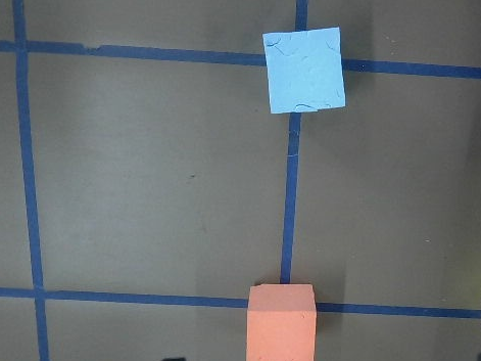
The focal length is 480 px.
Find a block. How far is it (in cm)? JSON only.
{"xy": [304, 59], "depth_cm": 36.2}
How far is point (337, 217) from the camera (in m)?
0.457
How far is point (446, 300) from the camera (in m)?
0.481
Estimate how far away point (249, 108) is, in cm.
43.0
